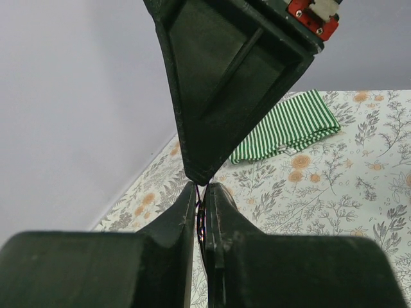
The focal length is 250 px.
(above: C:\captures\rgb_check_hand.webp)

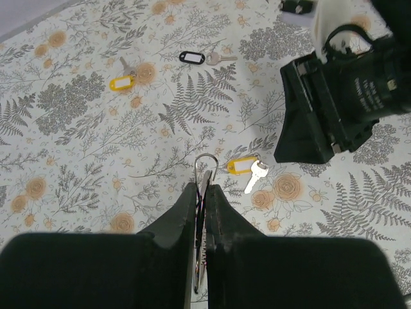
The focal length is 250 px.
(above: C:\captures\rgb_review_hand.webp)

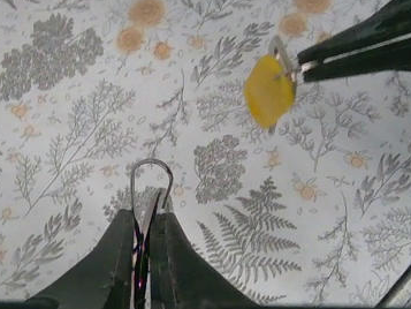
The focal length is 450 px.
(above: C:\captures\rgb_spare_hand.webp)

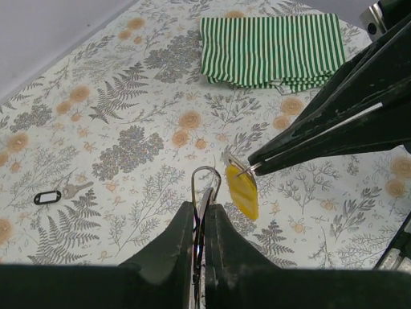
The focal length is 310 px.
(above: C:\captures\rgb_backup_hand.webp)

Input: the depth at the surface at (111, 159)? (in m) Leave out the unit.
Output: 0.54
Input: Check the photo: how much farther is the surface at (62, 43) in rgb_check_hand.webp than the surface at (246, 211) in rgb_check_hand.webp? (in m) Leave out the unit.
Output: 0.10
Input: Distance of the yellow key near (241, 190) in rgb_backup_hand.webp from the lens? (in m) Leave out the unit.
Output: 0.16
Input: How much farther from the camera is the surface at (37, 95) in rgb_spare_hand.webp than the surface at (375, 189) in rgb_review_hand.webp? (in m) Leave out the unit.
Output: 0.12
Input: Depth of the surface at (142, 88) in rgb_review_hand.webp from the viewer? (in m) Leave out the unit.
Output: 0.44
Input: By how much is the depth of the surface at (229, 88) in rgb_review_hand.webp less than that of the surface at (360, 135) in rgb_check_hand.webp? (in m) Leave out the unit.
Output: 0.10
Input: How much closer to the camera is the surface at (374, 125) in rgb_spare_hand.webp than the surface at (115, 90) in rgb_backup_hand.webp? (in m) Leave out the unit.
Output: 0.16
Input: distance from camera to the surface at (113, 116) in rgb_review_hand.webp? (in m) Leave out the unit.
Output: 0.44
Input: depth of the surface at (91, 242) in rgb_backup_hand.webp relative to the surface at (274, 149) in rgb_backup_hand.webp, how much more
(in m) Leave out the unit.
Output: 0.33
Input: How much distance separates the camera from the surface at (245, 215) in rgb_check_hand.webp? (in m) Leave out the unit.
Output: 0.51
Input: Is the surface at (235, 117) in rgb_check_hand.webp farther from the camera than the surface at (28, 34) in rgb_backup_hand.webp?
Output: no
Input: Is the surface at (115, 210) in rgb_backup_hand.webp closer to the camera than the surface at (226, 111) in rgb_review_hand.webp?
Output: no
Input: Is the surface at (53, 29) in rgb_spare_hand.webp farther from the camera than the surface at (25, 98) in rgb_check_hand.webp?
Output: no
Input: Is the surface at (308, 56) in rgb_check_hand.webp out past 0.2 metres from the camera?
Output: no
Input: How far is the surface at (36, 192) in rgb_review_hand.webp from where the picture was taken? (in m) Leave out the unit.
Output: 0.44
